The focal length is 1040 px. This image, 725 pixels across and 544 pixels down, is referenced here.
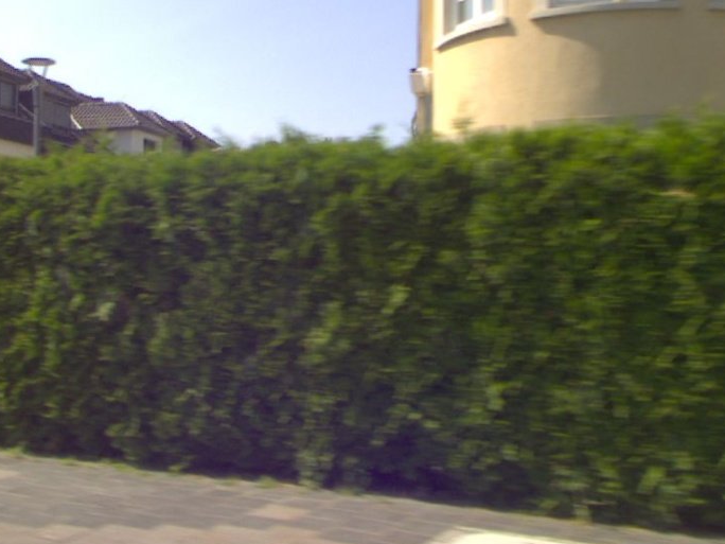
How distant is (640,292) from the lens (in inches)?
263

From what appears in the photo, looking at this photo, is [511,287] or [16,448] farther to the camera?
[16,448]

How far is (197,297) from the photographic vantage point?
7.84 metres

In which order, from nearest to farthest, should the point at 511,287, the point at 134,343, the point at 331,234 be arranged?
the point at 511,287 → the point at 331,234 → the point at 134,343

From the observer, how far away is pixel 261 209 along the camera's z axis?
25.2ft

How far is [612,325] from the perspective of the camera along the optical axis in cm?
673

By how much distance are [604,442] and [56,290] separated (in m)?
4.41

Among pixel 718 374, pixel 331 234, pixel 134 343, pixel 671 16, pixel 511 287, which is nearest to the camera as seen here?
pixel 718 374

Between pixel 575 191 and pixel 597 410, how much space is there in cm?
133

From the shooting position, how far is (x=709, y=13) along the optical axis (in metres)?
12.8

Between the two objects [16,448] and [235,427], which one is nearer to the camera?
[235,427]

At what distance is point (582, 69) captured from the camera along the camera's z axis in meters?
12.8

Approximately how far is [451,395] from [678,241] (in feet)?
5.64

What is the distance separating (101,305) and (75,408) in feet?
2.86

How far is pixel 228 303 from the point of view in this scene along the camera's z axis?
25.4 ft

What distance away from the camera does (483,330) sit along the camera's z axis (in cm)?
703

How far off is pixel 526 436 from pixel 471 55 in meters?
7.83

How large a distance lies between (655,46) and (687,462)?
7236 millimetres

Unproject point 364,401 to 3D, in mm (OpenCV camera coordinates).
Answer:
(-4, 872, 7385)

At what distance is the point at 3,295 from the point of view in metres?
8.63

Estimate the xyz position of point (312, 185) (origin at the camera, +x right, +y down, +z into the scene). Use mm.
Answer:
(-378, -608, 7548)

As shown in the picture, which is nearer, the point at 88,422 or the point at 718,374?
the point at 718,374

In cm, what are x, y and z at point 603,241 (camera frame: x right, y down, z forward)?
(147, -18, 673)
